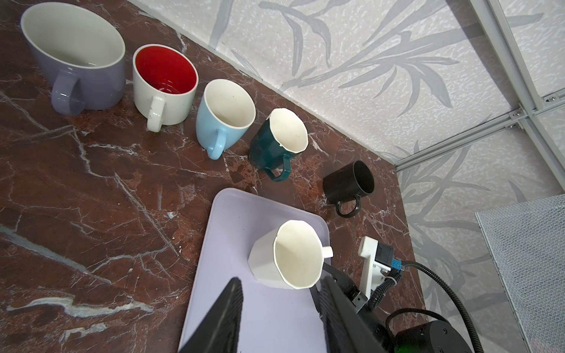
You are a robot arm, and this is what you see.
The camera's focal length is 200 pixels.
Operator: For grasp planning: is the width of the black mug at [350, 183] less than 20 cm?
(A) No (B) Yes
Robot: B
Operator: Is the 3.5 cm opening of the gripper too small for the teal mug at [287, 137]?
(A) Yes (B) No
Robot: A
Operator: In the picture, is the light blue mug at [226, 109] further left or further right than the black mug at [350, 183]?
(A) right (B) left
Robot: B
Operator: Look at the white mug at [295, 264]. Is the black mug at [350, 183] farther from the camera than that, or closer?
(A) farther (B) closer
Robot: A
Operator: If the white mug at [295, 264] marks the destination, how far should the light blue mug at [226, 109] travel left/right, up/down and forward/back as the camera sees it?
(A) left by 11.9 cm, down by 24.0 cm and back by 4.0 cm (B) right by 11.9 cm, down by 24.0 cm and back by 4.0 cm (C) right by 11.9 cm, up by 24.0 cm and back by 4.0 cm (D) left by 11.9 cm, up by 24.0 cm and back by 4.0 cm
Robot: B
